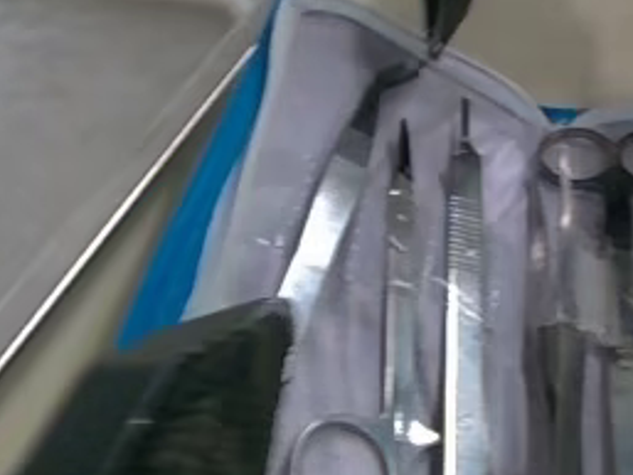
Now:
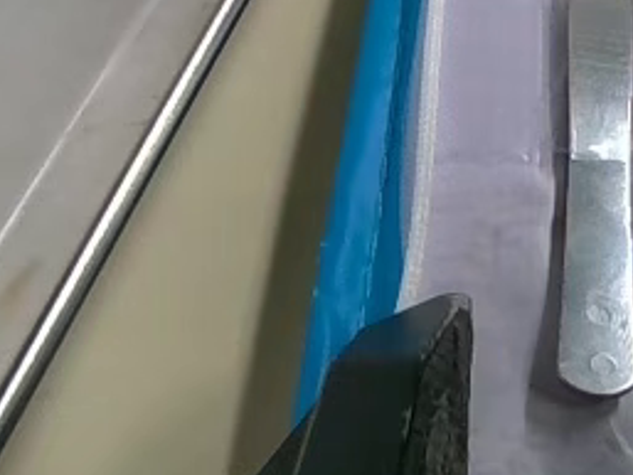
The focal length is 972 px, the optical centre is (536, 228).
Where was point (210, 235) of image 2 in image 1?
[89, 343]
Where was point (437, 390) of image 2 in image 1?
on the gripper
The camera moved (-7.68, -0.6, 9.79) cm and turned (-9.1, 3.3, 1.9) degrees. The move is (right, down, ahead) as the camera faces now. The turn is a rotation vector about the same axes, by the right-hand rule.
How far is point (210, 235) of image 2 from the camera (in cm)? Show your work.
Same point in image 1: (89, 343)
Lens distortion: small
Without the rotation = (89, 343) rotated by (9.1, -3.3, -1.9) degrees = (24, 205)
Parallax in x = 24 − 210 = -186 px
Pixels from centre = 24 − 536 = -512 px
Depth = (focal length × move right − pixels from centre × move ahead) ÷ parallax = (972 × (-7.68) − (-512) × 9.79) ÷ (-186) = (-7464.96 − (-5012.48)) ÷ (-186) = -2452.48 ÷ (-186) = 13.2 cm
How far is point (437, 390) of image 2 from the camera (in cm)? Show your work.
Same point in image 1: it moves with the camera, so can't triangulate
Depth ≈ 8.0 cm
